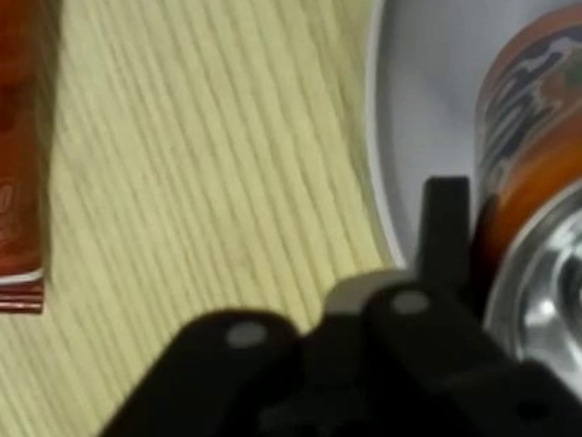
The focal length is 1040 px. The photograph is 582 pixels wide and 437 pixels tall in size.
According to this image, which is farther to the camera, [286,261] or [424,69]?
[286,261]

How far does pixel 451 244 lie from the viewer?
0.146 m

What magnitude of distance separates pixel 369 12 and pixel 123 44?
60mm

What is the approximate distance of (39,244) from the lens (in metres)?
0.281

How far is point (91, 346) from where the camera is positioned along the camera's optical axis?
30.0 cm

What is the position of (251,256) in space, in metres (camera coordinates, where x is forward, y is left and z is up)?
(0.281, 0.010, -0.010)

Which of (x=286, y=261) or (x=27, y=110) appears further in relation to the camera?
(x=286, y=261)

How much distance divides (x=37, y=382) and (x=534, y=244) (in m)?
0.201

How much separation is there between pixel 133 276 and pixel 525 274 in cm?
16.6

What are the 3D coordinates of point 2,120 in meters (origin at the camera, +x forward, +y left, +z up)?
(0.252, 0.065, 0.023)

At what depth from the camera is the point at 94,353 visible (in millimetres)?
301

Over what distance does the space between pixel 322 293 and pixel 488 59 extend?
81 mm

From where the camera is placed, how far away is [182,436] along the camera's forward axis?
0.104 meters

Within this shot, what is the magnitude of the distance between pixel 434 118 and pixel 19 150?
99 millimetres

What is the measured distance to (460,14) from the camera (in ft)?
0.772

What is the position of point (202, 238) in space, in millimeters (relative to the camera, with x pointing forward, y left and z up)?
(280, 22, -5)

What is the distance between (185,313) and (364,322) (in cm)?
17.4

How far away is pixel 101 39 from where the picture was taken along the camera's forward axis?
25.8cm

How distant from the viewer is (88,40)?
0.849ft

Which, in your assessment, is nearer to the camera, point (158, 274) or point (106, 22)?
point (106, 22)

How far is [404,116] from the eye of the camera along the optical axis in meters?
0.246
